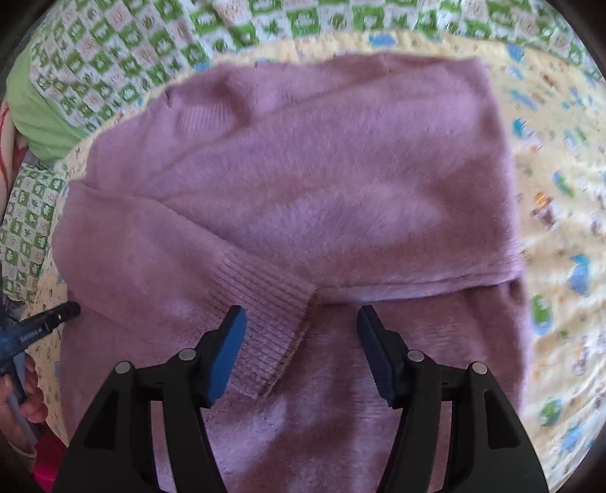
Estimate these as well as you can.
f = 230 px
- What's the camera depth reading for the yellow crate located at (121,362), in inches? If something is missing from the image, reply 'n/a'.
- n/a
- Less than 3 inches between the lens and the spot at (411,312)? (yes/no)
- no
- Locate a fuzzy purple sweater and estimate the distance from the camera (inches). If something is missing from the image, reply 'n/a'.
- (303,182), 5.4 inches
